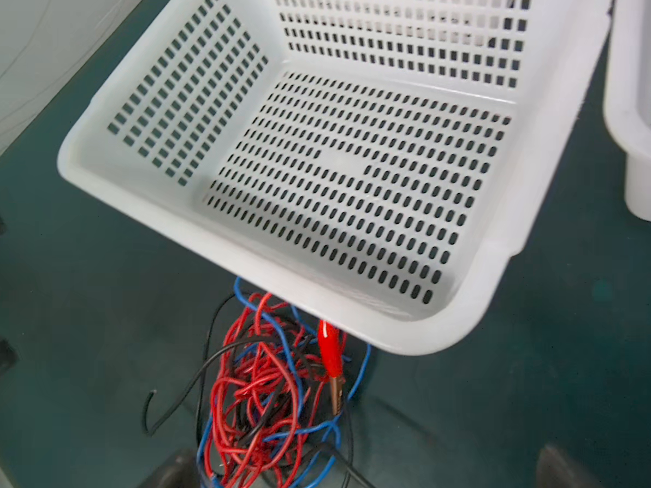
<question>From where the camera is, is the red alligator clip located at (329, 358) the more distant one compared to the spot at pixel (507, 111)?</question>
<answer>no</answer>
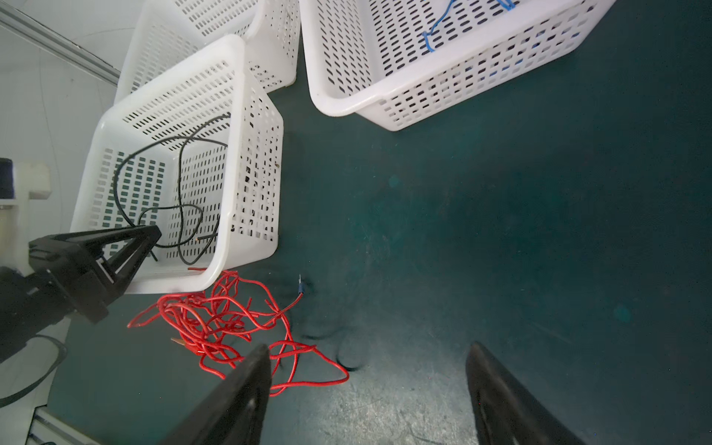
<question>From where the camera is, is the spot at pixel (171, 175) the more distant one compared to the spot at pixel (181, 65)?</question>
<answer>yes</answer>
